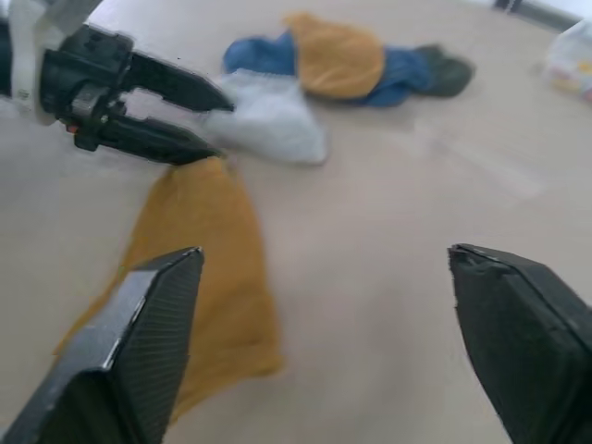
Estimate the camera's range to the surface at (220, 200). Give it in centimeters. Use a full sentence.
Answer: The surface at (220, 200) has a depth from the camera of 21.6cm.
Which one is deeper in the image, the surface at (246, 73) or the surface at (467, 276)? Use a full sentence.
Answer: Seen from the camera, of the surface at (467, 276) and the surface at (246, 73) the further one is the surface at (246, 73).
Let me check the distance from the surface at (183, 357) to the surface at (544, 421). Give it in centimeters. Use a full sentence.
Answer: The distance separating the surface at (183, 357) and the surface at (544, 421) is roughly 7.1cm.
